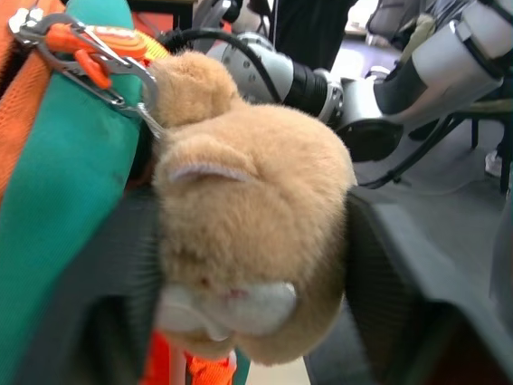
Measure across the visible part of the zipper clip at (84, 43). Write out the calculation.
Physical size ≈ 4.4 cm
Endpoints: (32, 8), (158, 93)
Apparent size = √((158 - 32)² + (93 - 8)²) = 152 px
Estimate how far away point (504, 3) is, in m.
0.272
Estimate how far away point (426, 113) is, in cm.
33.5
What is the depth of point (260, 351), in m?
0.087
